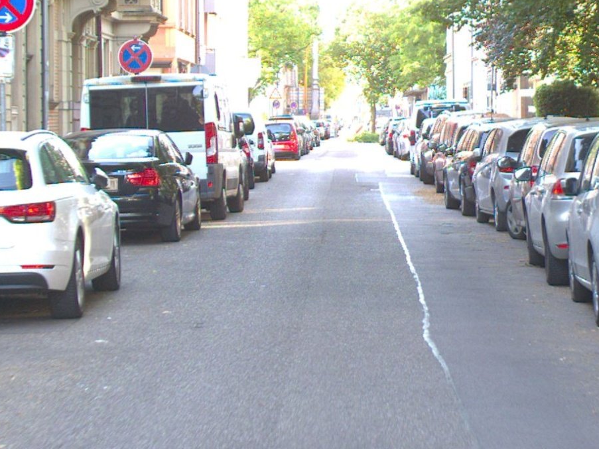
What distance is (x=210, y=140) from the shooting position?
33.3 meters

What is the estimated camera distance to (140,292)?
20.1 metres

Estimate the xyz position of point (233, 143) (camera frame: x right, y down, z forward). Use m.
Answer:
(-0.97, -1.17, 33.26)

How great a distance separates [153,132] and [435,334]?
1289 centimetres

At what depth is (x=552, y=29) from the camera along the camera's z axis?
6018 centimetres

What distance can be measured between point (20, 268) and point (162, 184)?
35.5ft

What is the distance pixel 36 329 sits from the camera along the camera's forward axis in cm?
1664

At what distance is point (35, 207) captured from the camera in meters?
16.6

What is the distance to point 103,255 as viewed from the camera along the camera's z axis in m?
17.8

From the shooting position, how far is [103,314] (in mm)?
17826

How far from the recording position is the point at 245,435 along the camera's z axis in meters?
11.0

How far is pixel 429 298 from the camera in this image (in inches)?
760

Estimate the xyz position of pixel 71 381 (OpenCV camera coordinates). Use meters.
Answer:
(-1.34, 0.92, 13.48)

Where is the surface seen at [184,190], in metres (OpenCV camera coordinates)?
(-1.39, -0.41, 27.57)
